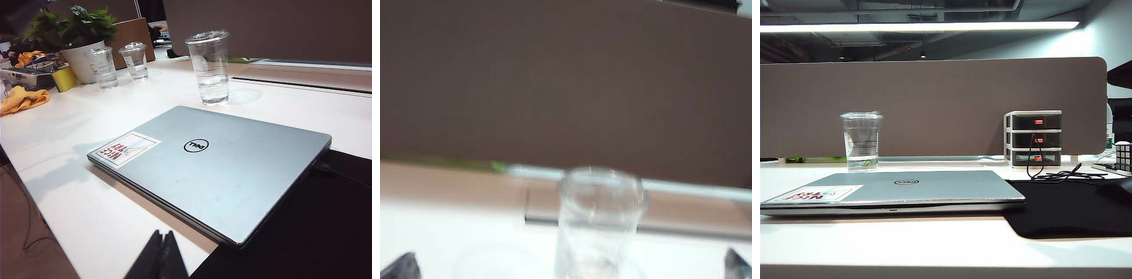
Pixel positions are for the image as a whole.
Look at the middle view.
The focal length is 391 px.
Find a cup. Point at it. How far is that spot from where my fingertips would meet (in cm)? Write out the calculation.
Where the fingertips would meet: at (570, 266), depth ~ 9.5 cm
Cup: at (596, 242), depth ~ 37.6 cm
Ahead = object depth - fingertip depth = 37.6 - 9.5 = 28.1 cm
Right of the fingertips ~ -0.2 cm
Down from the fingertips ~ 9.0 cm
Total distance = sqrt(ahead**2 + right**2 + down**2) = sqrt(28.1**2 + (-0.2)**2 + 9.0**2) = 29.5 cm
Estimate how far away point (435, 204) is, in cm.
56.4
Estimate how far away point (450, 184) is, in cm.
61.9
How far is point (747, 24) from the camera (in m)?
0.637
